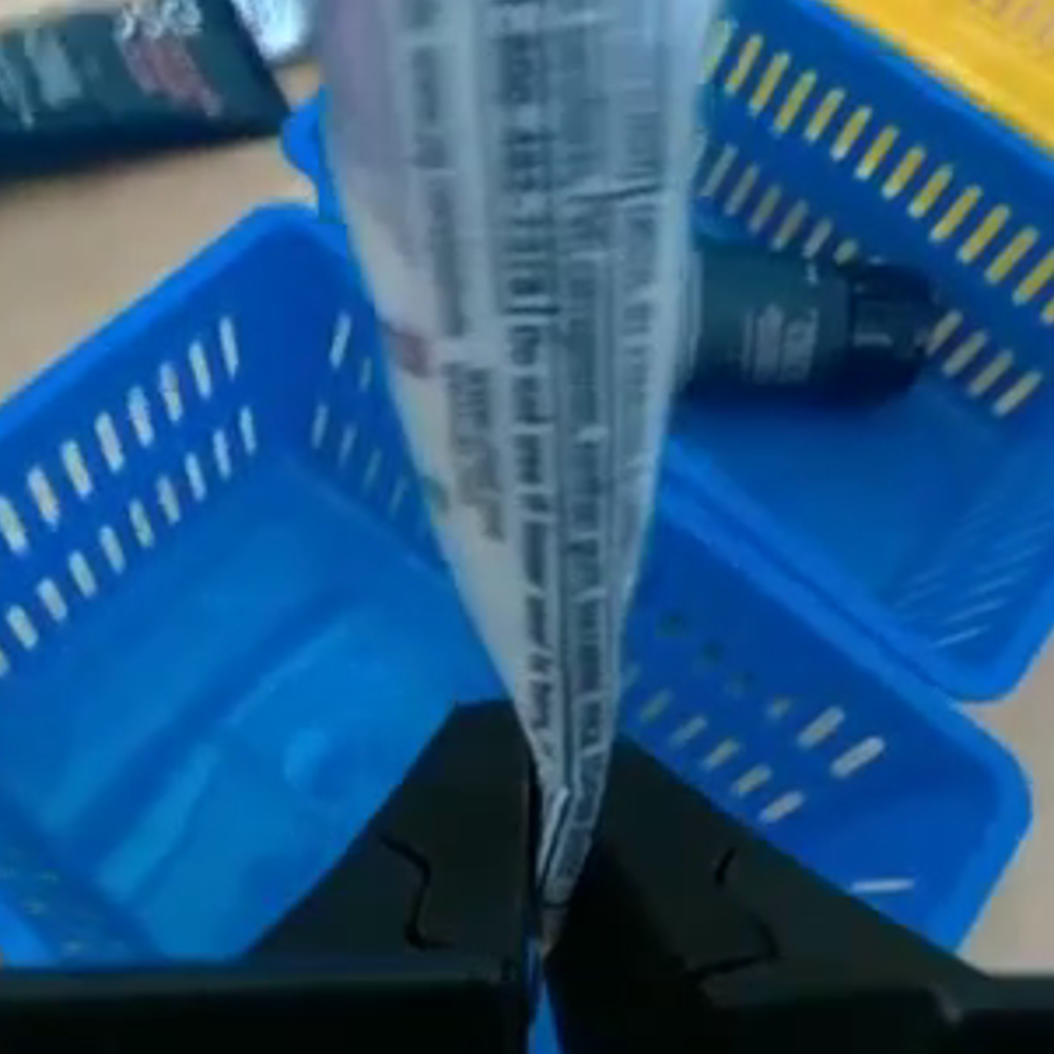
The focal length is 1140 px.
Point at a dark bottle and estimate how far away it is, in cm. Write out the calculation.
Location: (810, 327)
Endpoints: (802, 395), (820, 263)
Size in the image = sqrt((820 - 802)**2 + (395 - 263)**2) = 133 px
Real size ~ 2.9 cm
Depth = focal length * real size / size in the image = 1140 * 2.9 / 133 = 24.9 cm
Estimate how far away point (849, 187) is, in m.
0.253
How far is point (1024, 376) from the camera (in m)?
0.250
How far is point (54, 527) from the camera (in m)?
0.191
